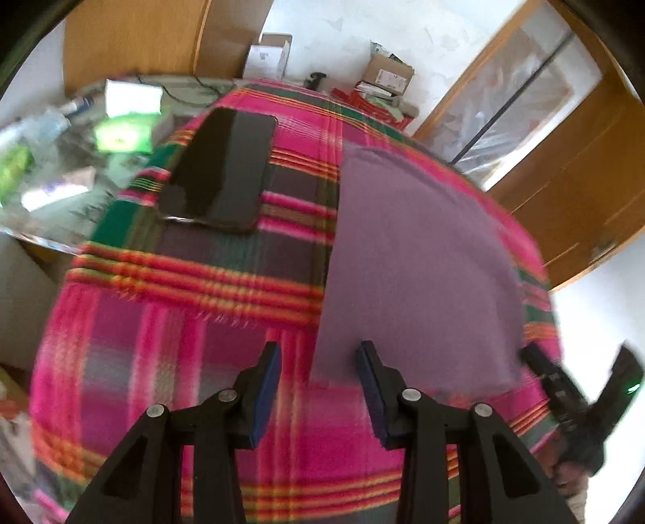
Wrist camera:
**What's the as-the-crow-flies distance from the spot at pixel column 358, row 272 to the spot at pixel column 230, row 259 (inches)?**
3.2 in.

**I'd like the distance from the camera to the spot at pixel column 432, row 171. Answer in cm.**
33.7 cm.

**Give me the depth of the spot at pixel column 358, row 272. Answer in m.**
0.153 m.

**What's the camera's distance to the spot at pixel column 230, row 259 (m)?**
0.147 m.

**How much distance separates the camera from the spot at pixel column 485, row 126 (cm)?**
116.1 cm.

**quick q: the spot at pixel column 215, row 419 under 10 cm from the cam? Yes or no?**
Yes.

